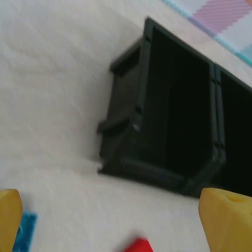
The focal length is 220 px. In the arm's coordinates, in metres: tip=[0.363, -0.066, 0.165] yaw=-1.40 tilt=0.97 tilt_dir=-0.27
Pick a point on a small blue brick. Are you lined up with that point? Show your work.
Small blue brick: pixel (26, 232)
Spot straight below the gripper: (27, 205)
Offset right in the picture ≈ -0.003 m
Offset up in the picture ≈ -0.021 m
Picture right, in the arm's axes = (cos(yaw), sin(yaw)) = (cos(-1.40), sin(-1.40)) = (0.170, -0.985)
Picture up, in the arm's axes = (-sin(yaw), cos(yaw)) = (0.985, 0.170)
Move = offset right × picture right + offset up × picture up = -0.003 × (0.170, -0.985) + (-0.021) × (0.985, 0.170) = (-0.021, -0.001) m
Goal = tip + move = (0.363, -0.066) + (-0.021, -0.001) = (0.342, -0.067) m
Length of the move = √((-0.021)² + (-0.001)²) = 0.021 m
Lined up (within 0.02 m)? 0.021 ≥ 0.02, so no
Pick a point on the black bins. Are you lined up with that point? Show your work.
Black bins: pixel (179, 133)
Spot straight below the gripper: (27, 205)
Offset right in the picture ≈ 0.180 m
Offset up in the picture ≈ 0.090 m
Picture right, in the arm's axes = (cos(yaw), sin(yaw)) = (cos(-1.40), sin(-1.40)) = (0.170, -0.985)
Picture up, in the arm's axes = (-sin(yaw), cos(yaw)) = (0.985, 0.170)
Move = offset right × picture right + offset up × picture up = 0.180 × (0.170, -0.985) + 0.090 × (0.985, 0.170) = (0.119, -0.162) m
Goal = tip + move = (0.363, -0.066) + (0.119, -0.162) = (0.482, -0.228) m
Length of the move = √(0.119² + (-0.162)²) = 0.201 m
Lined up (within 0.02 m)? 0.201 ≥ 0.02, so no
